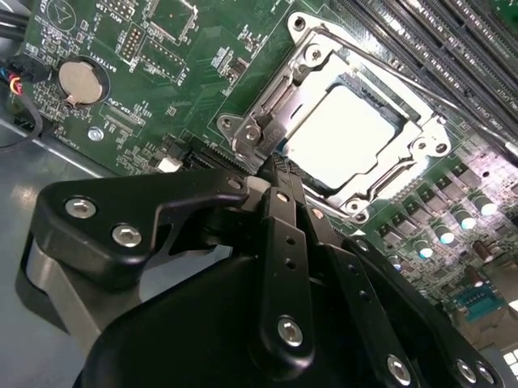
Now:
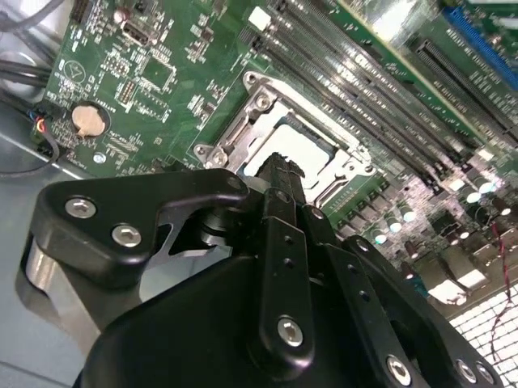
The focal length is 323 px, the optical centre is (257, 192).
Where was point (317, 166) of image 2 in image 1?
[378, 144]
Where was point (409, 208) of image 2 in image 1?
[488, 198]
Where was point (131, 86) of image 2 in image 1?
[137, 35]
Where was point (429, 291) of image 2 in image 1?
[510, 303]
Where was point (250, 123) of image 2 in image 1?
[295, 84]
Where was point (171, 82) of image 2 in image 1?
[191, 29]
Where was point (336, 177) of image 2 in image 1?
[399, 158]
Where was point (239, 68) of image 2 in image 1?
[284, 7]
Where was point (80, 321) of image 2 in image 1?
on the gripper
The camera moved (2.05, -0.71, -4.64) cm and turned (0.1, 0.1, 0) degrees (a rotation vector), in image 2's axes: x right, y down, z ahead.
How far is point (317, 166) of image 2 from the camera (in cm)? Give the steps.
In image 1: (378, 144)
Lens distortion: small
Corrected for the turn = (378, 144) rotated by (-0.1, -0.1, 0) degrees = (377, 145)
Shift in x = 377 - 317 = 60 px
Pixels from centre = 377 - 257 = 120 px
Depth = (focal length * move right - pixels from centre * move ahead) / shift = (323 * 2.05 - 120 * (-4.64)) / 60 = (662.15 - (-556.8)) / 60 = 1218.95 / 60 = 20.3 cm
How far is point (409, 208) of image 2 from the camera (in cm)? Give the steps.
In image 1: (488, 198)
Lens distortion: small
Corrected for the turn = (488, 198) rotated by (-0.1, -0.1, 0) degrees = (487, 199)
Shift in x = 487 - 409 = 78 px
Pixels from centre = 487 - 257 = 230 px
Depth = (focal length * move right - pixels from centre * move ahead) / shift = (323 * 2.05 - 230 * (-4.64)) / 78 = (662.15 - (-1067.2)) / 78 = 1729.35 / 78 = 22.2 cm
